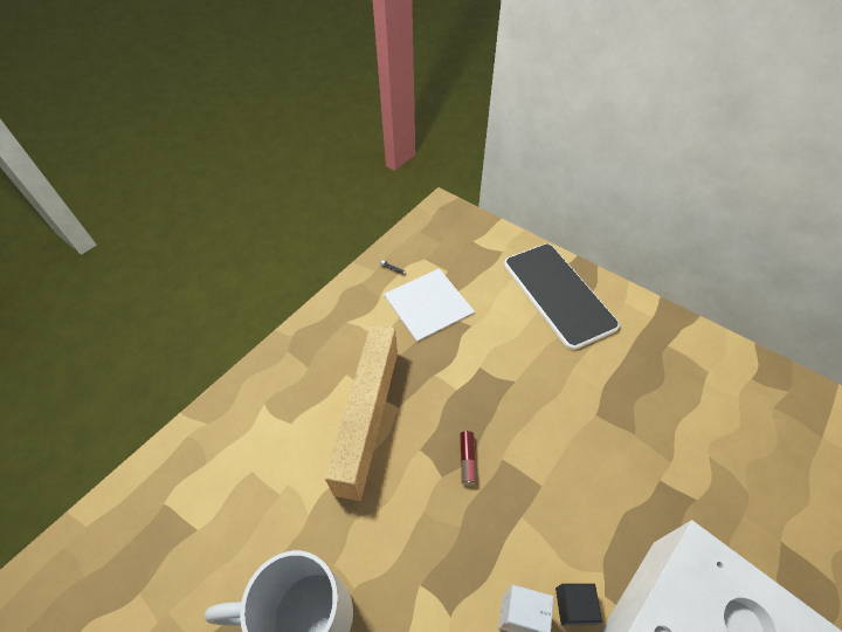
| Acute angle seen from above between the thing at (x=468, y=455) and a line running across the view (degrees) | 89 |
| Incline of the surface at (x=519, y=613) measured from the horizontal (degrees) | 0 |
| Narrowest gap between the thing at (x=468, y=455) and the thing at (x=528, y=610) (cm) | 9.4 |
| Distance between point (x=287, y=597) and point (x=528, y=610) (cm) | 20.1 |
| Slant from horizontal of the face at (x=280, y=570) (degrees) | 90 |
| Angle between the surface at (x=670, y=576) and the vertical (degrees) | 90 |
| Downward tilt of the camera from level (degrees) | 54 |
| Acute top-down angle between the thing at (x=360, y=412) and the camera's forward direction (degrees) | 11 |
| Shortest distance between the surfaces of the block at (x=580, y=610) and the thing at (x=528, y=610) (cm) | 1.6 |
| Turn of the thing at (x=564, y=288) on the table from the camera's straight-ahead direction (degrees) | 24 |
